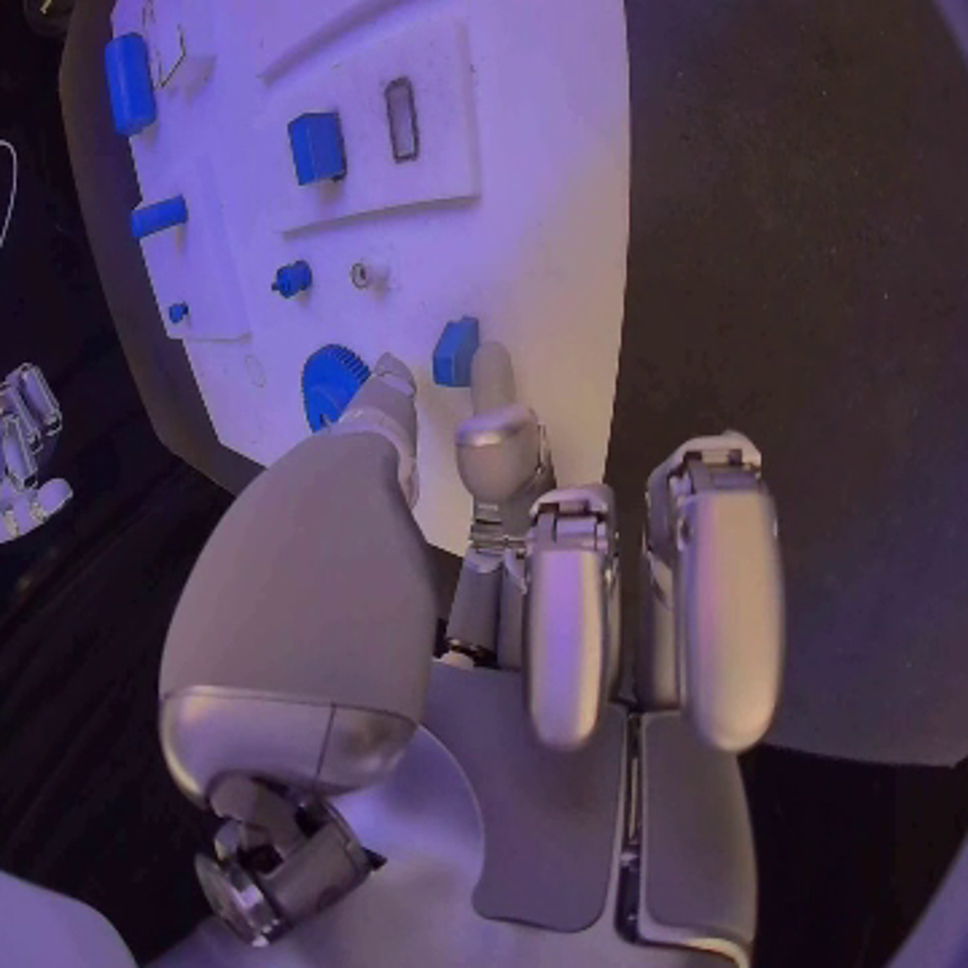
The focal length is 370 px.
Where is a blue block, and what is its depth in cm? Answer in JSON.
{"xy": [318, 135], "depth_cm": 12.4}
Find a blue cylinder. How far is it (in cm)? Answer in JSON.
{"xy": [170, 211], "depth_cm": 19.3}
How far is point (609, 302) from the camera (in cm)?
12.3
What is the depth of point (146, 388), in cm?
51.4
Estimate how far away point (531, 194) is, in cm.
11.8
